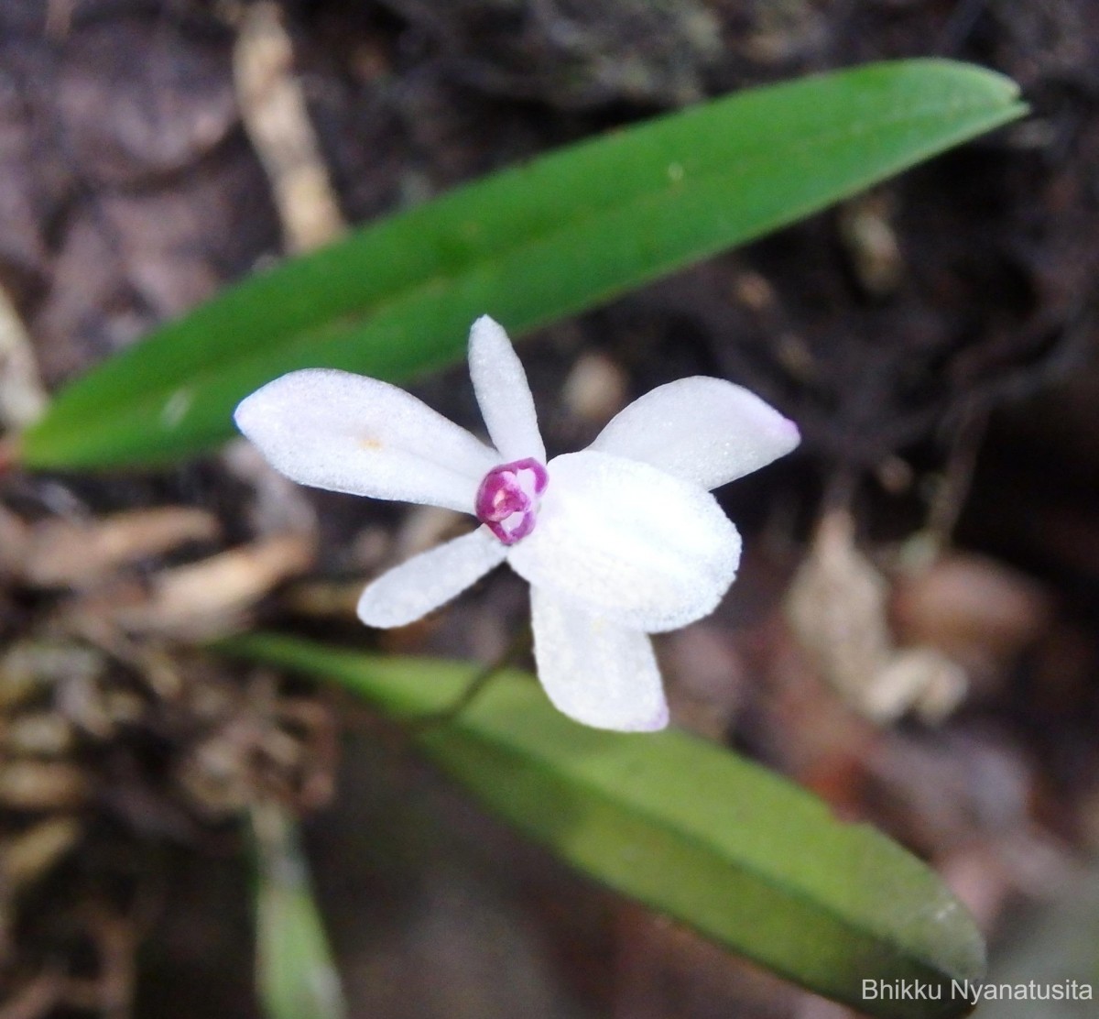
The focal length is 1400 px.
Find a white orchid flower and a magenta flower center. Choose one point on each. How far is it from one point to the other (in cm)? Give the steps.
White orchid flower: at (538, 509), depth ≈ 3.3 cm
Magenta flower center: at (511, 499), depth ≈ 3.3 cm
Offset across the image ≈ 0.1 cm
Depth offset = 3.3 − 3.3 = 0.0 cm
Straight-line distance = √(offset across the image² + depth offset²) = √(0.1² + 0.0²) = 0.1 cm
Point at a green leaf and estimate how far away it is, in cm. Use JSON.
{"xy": [518, 252], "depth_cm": 4.5}
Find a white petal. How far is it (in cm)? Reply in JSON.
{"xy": [364, 439], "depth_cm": 3.2}
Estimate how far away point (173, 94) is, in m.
0.057
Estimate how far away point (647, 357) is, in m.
0.062
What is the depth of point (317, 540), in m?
0.058
